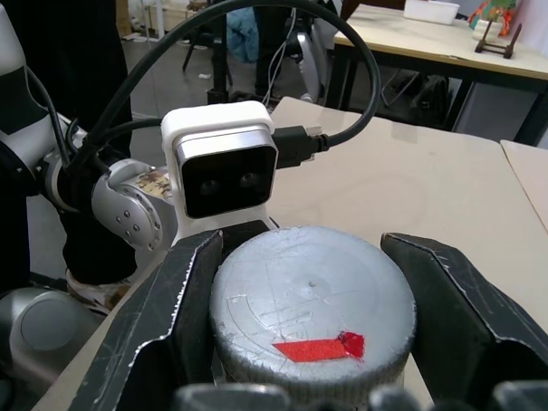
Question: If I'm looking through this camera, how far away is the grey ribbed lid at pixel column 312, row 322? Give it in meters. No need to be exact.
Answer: Looks like 0.07m.

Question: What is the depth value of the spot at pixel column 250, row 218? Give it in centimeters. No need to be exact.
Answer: Roughly 19cm.

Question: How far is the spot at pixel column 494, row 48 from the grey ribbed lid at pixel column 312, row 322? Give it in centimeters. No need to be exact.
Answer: They're about 136cm apart.

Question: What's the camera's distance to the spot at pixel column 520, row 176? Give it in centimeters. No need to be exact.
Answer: Maybe 51cm.

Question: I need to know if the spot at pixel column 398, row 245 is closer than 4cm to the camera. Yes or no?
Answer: No.

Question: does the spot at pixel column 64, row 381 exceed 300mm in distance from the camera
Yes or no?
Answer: No.

